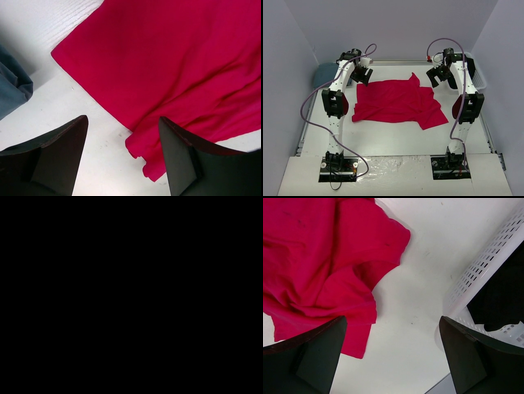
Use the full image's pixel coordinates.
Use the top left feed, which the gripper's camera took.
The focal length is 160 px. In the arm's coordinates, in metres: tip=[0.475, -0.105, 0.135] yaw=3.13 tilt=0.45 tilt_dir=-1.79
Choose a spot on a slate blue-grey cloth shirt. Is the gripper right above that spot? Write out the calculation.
Slate blue-grey cloth shirt: pixel (12, 89)
Going straight down, the gripper lands at: (118, 82)
Gap right in the image ≈ -0.117 m
Gap up in the image ≈ 0.016 m, after correcting for the viewing angle (in raw pixels, the point is below the landing spot)
Image right, in the arm's axes = (cos(yaw), sin(yaw)) = (cos(3.13), sin(3.13)) = (-1.000, 0.012)
Image up, in the arm's axes = (-sin(yaw), cos(yaw)) = (-0.012, -1.000)
Move = gap right × image right + gap up × image up = -0.117 × (-1.000, 0.012) + 0.016 × (-0.012, -1.000) = (0.117, -0.017) m
Goal = tip + move = (0.475, -0.105) + (0.117, -0.017) = (0.592, -0.122) m
Distance to move = √(0.117² + (-0.017)²) = 0.118 m
Lined up (within 0.02 m)? 0.118 ≥ 0.02, so no
